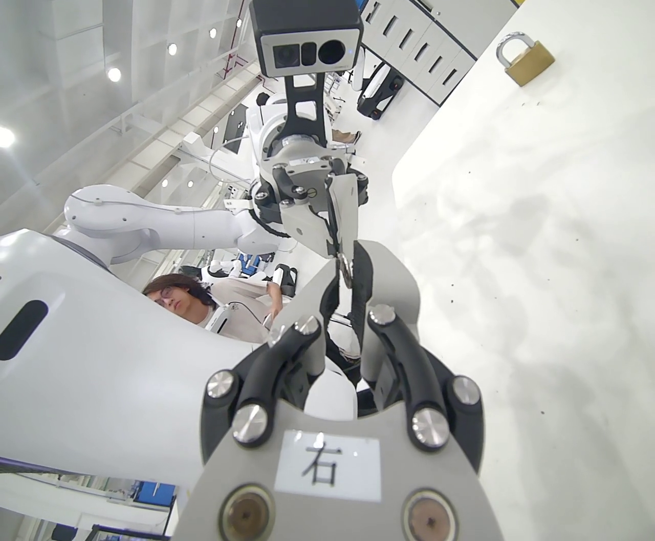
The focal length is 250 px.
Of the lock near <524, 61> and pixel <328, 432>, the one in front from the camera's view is pixel <328, 432>.
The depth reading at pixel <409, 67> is 83.4 inches.
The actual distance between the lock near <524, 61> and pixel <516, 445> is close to 15.3 inches.
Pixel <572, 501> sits 4.7 inches from the camera.
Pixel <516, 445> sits 6.3 inches from the camera.
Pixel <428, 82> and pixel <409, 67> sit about 8.4 inches from each other.
